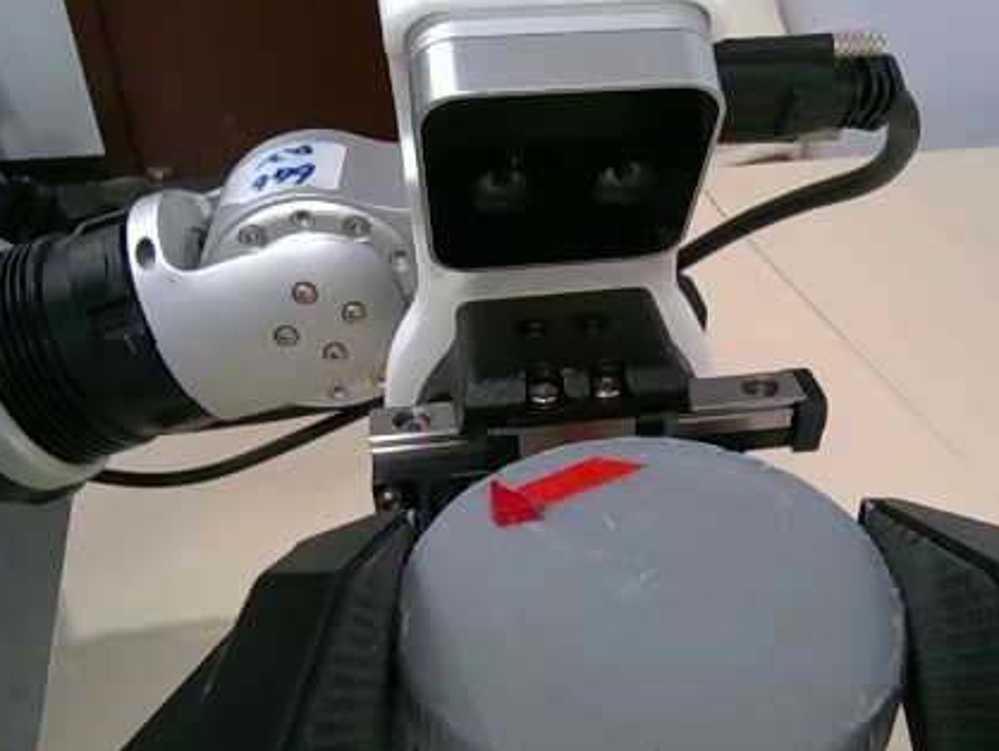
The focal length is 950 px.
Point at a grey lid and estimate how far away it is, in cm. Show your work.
Location: (656, 670)
Edge pixels: (402, 655), (902, 655)
Span in the image = 902 - 402 = 500 px
True span ≈ 4.5 cm
Depth = focal length · true span / span in the image = 950 · 4.5 / 500 = 8.6 cm
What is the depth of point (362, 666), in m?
0.081
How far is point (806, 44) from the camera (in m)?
0.141
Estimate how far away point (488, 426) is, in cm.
14.3
